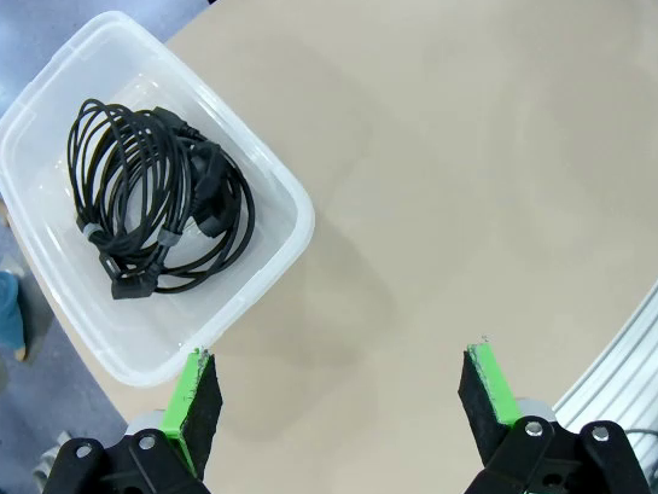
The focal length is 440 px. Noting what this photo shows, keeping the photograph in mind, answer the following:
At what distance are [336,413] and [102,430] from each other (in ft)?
4.353

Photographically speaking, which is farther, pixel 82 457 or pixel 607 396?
pixel 607 396

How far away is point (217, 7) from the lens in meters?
0.477

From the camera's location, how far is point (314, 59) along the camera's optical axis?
17.70 inches

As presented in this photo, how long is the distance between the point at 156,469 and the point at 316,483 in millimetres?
352

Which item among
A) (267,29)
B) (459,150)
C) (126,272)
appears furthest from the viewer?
(267,29)

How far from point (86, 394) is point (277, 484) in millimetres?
1292

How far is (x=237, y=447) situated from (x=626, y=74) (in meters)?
0.604

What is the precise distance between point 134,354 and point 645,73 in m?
0.635

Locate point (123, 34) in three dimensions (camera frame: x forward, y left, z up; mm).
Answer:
(371, 208, 213)

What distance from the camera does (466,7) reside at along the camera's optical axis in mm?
441

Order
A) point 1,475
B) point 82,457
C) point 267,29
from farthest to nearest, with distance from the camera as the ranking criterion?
point 1,475, point 267,29, point 82,457

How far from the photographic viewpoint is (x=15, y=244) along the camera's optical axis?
147.6 centimetres

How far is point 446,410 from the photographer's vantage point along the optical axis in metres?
0.383

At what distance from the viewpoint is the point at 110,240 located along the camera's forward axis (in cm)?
38.1

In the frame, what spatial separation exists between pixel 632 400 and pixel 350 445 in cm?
42.3

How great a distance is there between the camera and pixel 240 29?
18.40 inches

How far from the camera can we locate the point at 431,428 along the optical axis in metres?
0.382

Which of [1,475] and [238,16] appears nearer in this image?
[238,16]

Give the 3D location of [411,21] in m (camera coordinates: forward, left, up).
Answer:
(0.445, -0.092, 0.256)

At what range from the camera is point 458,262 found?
0.402 meters

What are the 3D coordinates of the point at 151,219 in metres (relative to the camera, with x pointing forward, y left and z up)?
(0.349, 0.150, 0.023)
